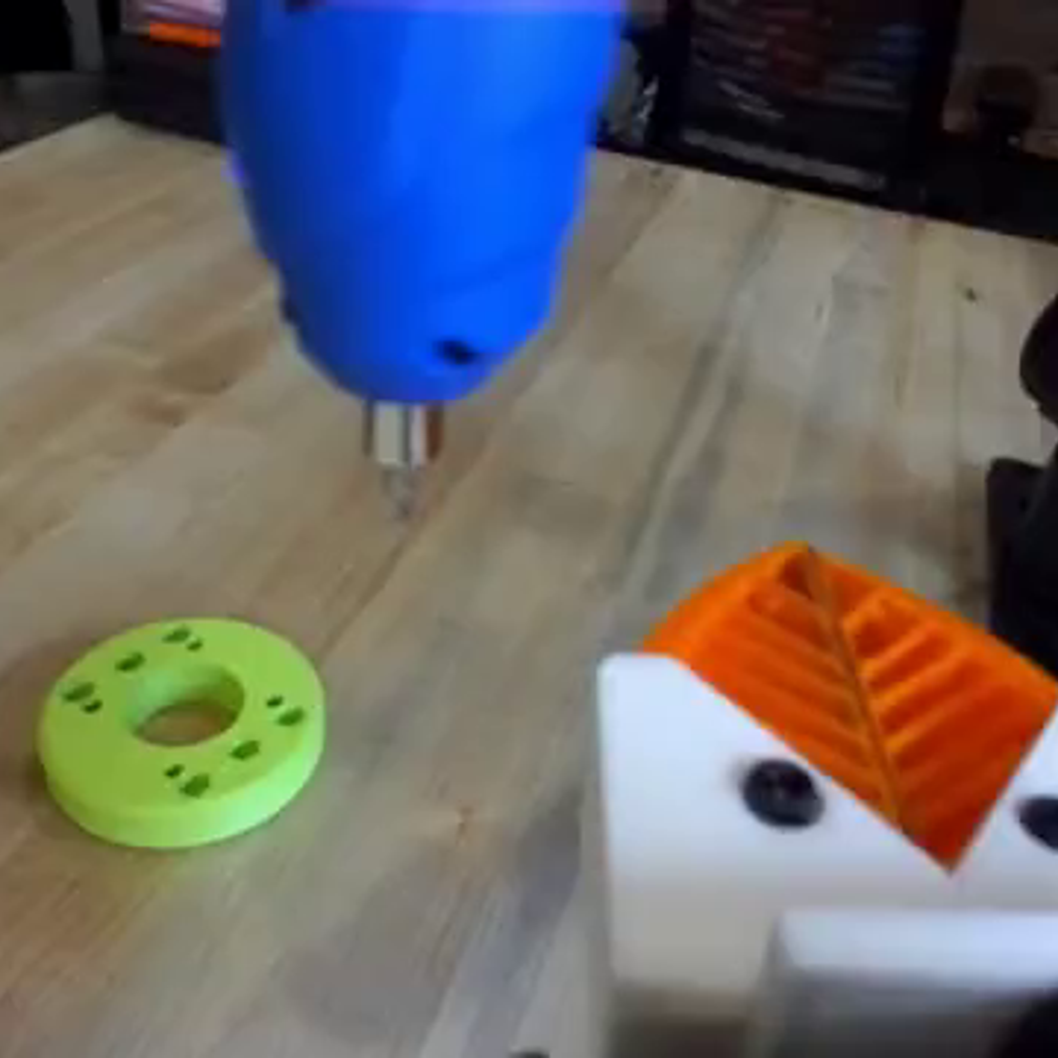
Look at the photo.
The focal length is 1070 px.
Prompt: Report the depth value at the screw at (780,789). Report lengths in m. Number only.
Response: 0.115

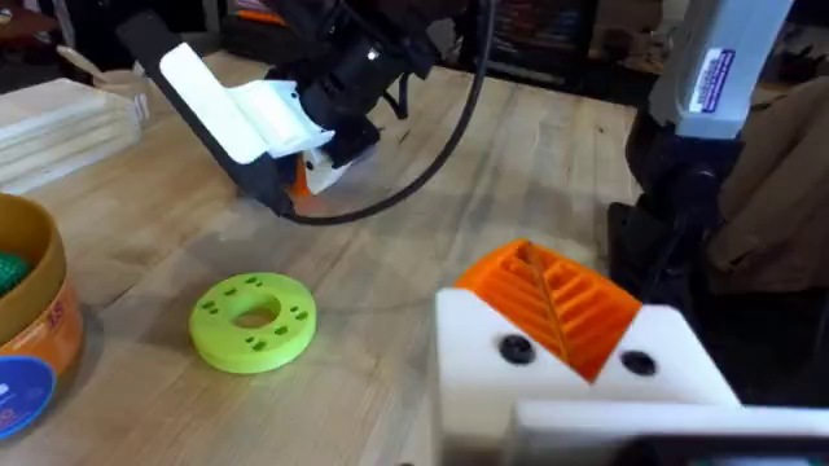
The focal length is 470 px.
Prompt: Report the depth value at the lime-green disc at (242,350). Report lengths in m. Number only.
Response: 0.319

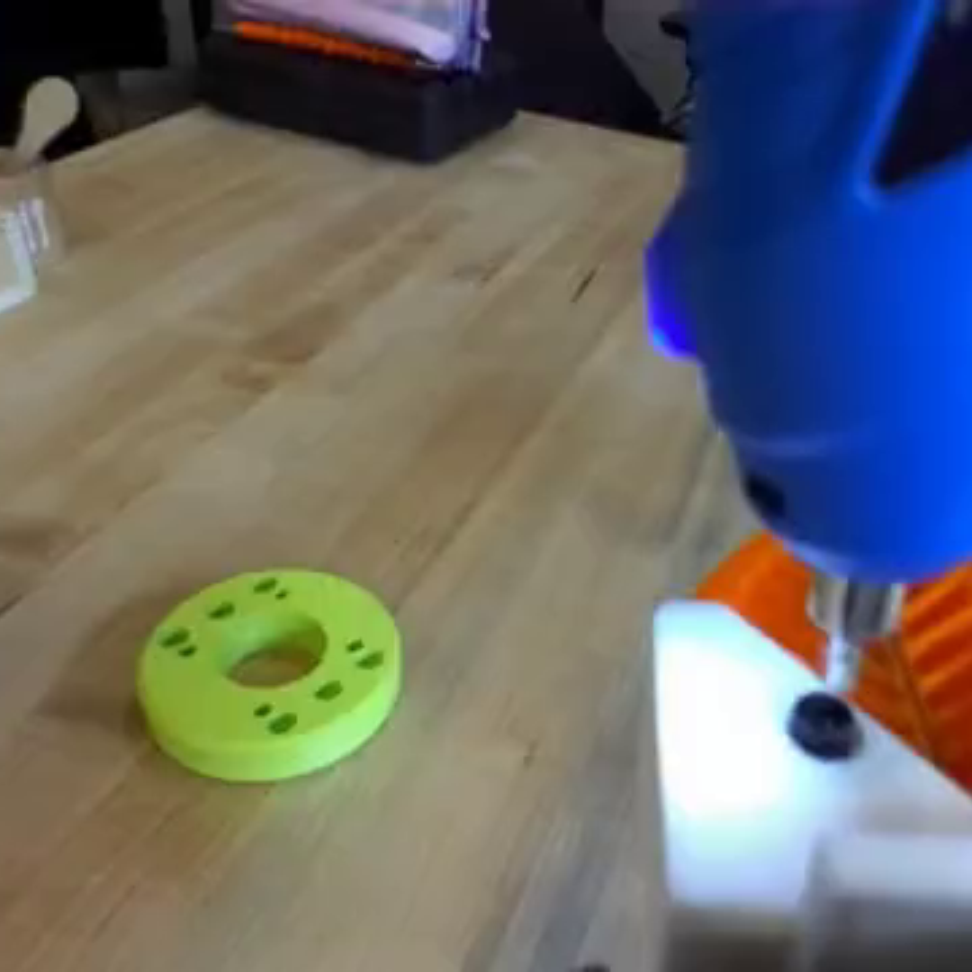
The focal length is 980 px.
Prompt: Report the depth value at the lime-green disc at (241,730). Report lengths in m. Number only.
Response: 0.319

